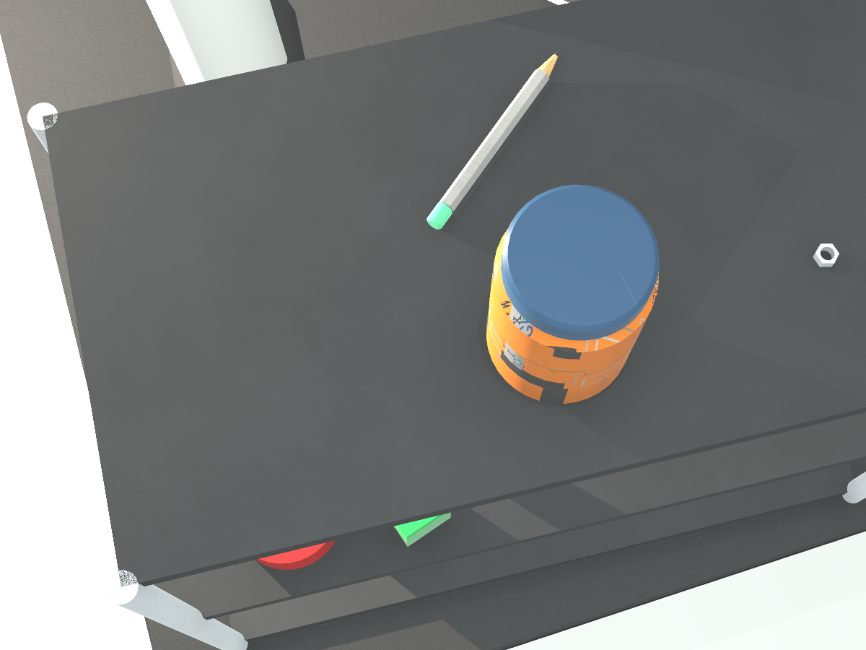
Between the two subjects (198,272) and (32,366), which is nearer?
(198,272)

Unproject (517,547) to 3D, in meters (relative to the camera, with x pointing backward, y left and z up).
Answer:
(-0.914, -0.059, -0.155)

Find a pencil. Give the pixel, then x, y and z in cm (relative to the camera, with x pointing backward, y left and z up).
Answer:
(491,144), at (-63.0, -2.8, 8.6)

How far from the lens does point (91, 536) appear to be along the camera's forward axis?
1601mm

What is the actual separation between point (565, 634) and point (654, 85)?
103.8 centimetres

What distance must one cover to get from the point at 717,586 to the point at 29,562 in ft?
2.72

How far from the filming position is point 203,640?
77.3 centimetres

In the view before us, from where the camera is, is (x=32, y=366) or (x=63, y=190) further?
(x=32, y=366)

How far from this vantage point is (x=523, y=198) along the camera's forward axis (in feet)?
2.07

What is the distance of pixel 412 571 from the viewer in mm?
909

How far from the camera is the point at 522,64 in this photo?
0.65 metres

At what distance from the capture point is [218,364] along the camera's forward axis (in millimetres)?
606

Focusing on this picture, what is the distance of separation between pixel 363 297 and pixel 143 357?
105 mm

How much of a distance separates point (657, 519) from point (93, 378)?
45.7cm

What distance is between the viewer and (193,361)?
60.6 centimetres

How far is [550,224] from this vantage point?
1.673 ft

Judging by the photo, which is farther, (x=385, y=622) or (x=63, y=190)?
(x=385, y=622)

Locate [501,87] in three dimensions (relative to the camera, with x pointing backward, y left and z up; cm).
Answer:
(-64.8, -3.4, 11.7)
